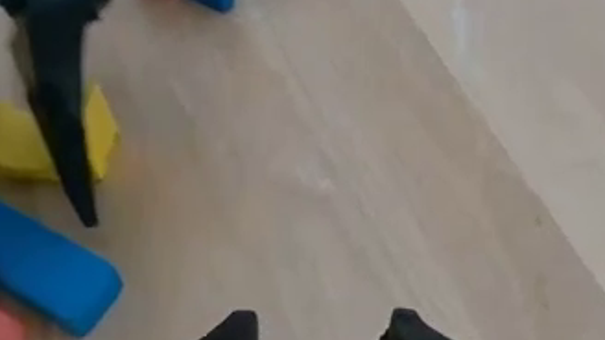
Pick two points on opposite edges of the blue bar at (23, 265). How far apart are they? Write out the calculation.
Actual size: about 2.6 cm
Endpoints: (7, 291), (48, 228)
Apparent size = sqrt((48 - 7)^2 + (291 - 228)^2) = 75 px
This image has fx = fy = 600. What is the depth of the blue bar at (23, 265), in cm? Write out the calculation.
Distance = focal length * actual size / apparent size = 600 * 2.6 / 75 = 20.8 cm
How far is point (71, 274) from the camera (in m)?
0.205
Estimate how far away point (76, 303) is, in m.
0.199
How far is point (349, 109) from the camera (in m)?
0.258
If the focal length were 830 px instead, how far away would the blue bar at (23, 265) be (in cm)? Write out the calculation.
Distance = focal length * actual size / apparent size = 830 * 2.6 / 75 = 28.8 cm
